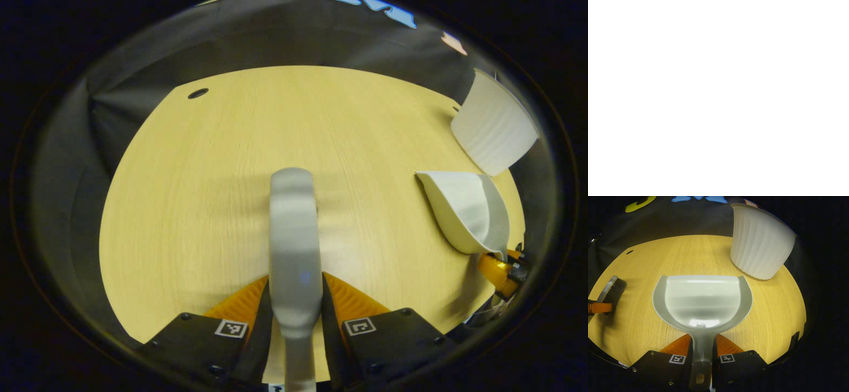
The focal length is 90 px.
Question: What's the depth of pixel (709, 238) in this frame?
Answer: 370 mm

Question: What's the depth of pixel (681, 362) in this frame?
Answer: 49 mm

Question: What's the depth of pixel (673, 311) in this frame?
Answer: 139 mm

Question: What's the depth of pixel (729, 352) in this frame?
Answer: 79 mm

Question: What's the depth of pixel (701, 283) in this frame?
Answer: 177 mm

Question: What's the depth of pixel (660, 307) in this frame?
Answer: 121 mm

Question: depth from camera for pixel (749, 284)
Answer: 227 mm

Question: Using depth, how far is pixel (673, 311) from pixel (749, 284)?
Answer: 193 mm

